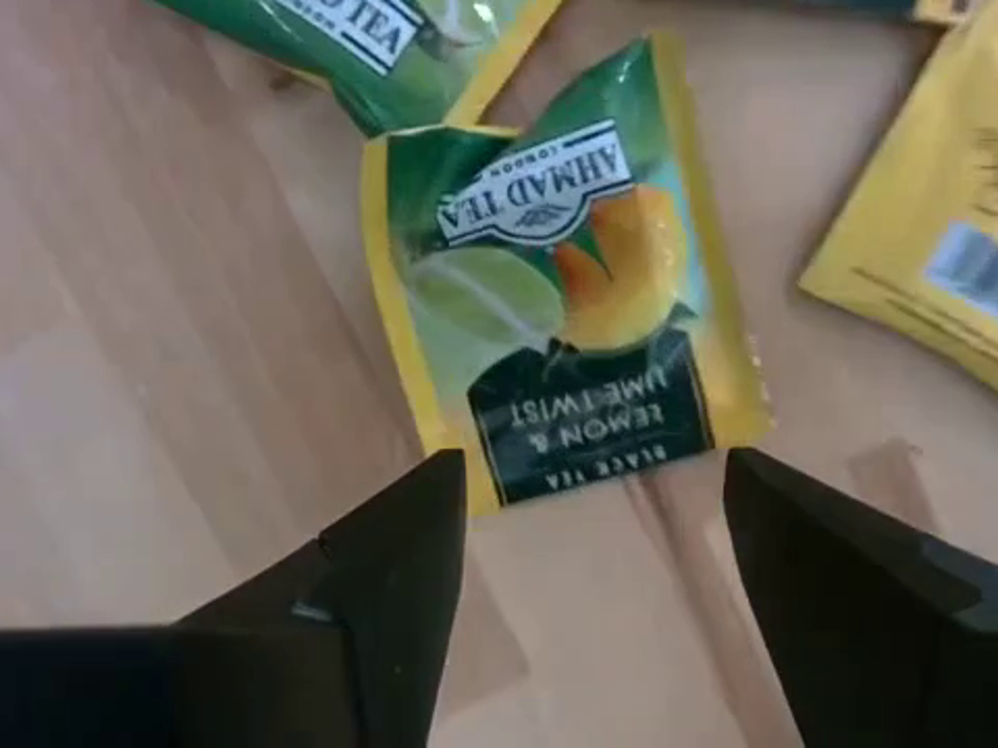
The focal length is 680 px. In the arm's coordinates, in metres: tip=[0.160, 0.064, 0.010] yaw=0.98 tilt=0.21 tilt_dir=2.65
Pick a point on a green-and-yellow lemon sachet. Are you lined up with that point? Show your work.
Green-and-yellow lemon sachet: pixel (560, 281)
Where the gripper would land: (601, 452)
Error right in the picture ≈ -0.008 m
Error up in the picture ≈ 0.032 m
Picture right, in the arm's axes = (cos(yaw), sin(yaw)) = (cos(0.98), sin(0.98)) = (0.557, 0.830)
Picture up, in the arm's axes = (-sin(yaw), cos(yaw)) = (-0.830, 0.557)
Move = error right × picture right + error up × picture up = -0.008 × (0.557, 0.830) + 0.032 × (-0.830, 0.557) = (-0.031, 0.011) m
Goal = tip + move = (0.160, 0.064) + (-0.031, 0.011) = (0.129, 0.075) m
Length of the move = √((-0.031)² + 0.011²) = 0.033 m
Lined up (within 0.02 m)? 0.033 ≥ 0.02, so no
